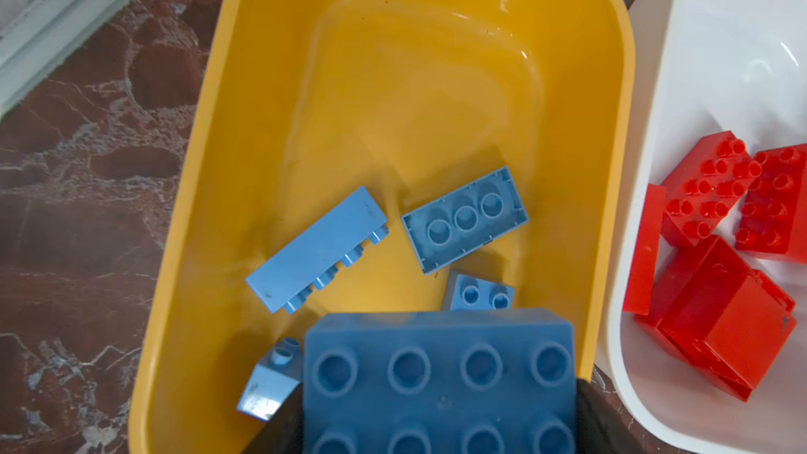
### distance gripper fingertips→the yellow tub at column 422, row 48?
170 mm

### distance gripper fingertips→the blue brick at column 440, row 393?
18 mm

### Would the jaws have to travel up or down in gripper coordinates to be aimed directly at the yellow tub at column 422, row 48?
up

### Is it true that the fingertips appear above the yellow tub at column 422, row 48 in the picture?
no

